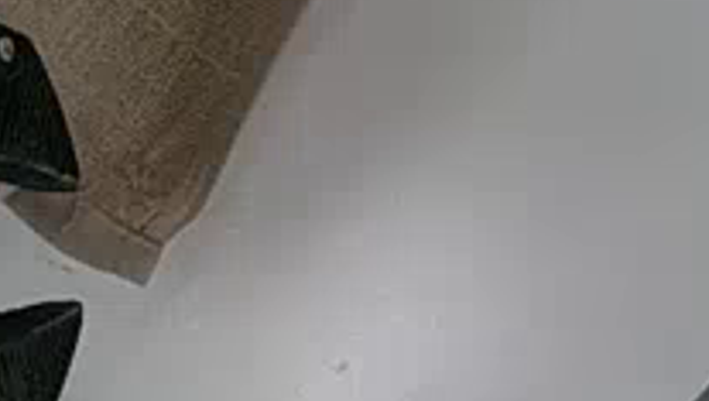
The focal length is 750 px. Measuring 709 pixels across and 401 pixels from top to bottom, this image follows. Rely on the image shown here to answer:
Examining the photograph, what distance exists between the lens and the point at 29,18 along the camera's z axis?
21.3 cm

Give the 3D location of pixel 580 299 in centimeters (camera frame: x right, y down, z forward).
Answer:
(9.3, 4.1, 30.8)

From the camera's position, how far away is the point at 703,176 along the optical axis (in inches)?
11.87

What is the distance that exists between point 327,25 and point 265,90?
2.9cm

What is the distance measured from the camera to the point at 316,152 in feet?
0.843

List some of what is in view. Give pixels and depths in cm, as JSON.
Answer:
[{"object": "towel", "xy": [94, 22], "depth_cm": 21.7}]

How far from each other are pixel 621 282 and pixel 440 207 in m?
0.092

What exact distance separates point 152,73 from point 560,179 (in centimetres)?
15.4

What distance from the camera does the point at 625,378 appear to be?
330mm

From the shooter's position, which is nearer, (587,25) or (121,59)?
(121,59)

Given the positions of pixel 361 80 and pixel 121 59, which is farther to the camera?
pixel 361 80

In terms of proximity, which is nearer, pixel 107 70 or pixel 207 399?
pixel 107 70

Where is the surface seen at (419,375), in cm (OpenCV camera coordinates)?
(2.6, 7.1, 30.0)

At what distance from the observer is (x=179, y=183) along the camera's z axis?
23.7 centimetres

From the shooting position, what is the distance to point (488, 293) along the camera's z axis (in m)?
0.295

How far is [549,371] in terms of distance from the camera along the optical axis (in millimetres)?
317

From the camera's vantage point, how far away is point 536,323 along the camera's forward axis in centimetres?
30.6

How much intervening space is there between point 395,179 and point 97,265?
0.348ft
